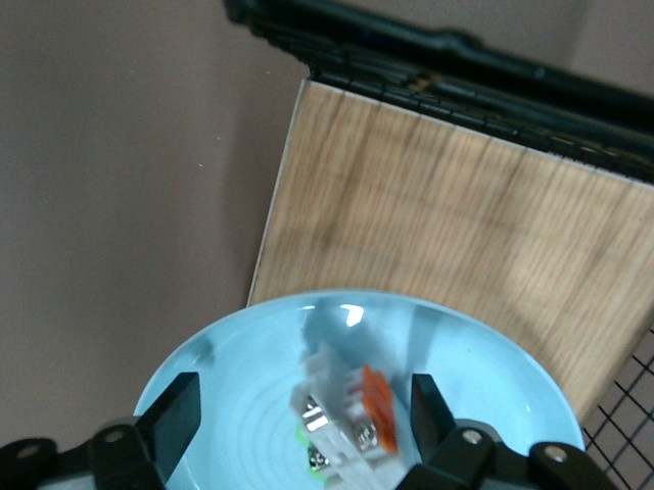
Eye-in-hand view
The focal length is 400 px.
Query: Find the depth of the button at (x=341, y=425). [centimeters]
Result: It's about 14.3cm away.
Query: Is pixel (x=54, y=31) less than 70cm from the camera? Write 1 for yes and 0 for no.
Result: 1
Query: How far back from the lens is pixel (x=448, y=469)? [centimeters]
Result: I'd say 9.0cm.
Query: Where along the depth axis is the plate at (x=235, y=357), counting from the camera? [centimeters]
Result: Maybe 16.0cm.
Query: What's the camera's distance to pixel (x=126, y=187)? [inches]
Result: That's 12.0in.
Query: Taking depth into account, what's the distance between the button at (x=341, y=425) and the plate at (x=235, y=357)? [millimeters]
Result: roughly 50mm
